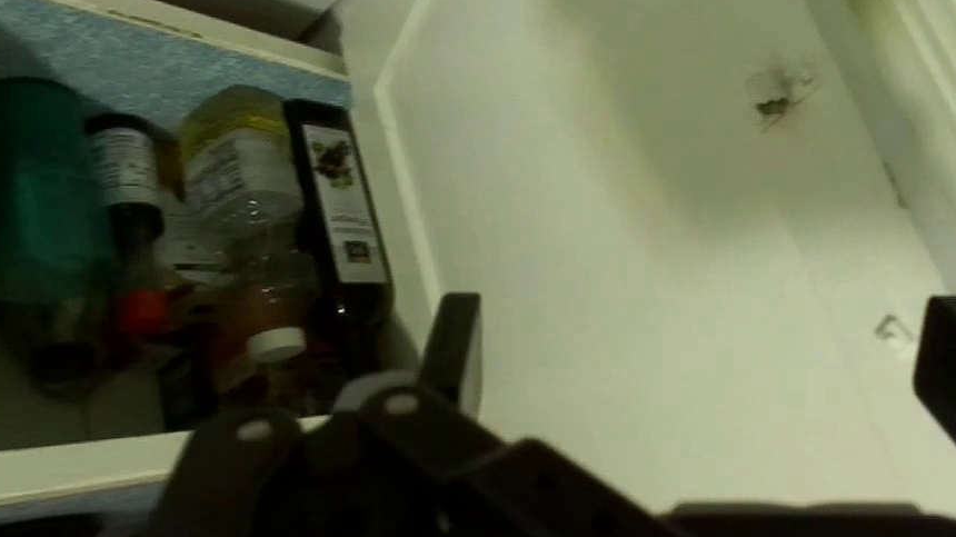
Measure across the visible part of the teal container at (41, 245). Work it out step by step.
Physical size ~ 16.3 cm
Edges: (12, 79), (49, 304)
Size in the image = sqrt((49 - 12)**2 + (304 - 79)**2) = 228 px
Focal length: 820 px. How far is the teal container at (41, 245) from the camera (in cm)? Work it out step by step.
Depth = focal length * physical size / size in the image = 820 * 16.3 / 228 = 58.6 cm
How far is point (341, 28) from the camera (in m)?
0.695
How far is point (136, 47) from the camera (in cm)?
58.4
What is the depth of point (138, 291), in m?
0.625
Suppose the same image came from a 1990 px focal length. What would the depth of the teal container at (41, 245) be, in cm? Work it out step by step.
Depth = focal length * physical size / size in the image = 1990 * 16.3 / 228 = 142.3 cm
